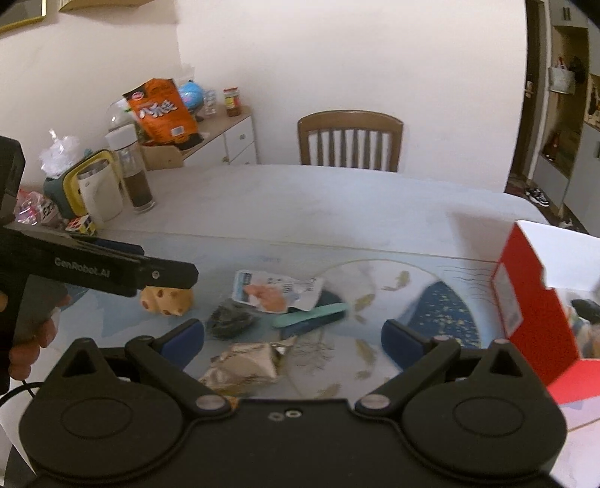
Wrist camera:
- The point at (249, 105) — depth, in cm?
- Close to 117.7cm.
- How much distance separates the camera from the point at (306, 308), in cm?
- It's roughly 32.2cm from the lens.
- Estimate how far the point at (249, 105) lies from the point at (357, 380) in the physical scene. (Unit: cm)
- Somewhere around 127.9cm.
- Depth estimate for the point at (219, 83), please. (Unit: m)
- Somewhere near 1.122m.
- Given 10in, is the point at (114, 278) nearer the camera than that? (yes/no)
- yes
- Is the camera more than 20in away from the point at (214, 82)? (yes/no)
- yes
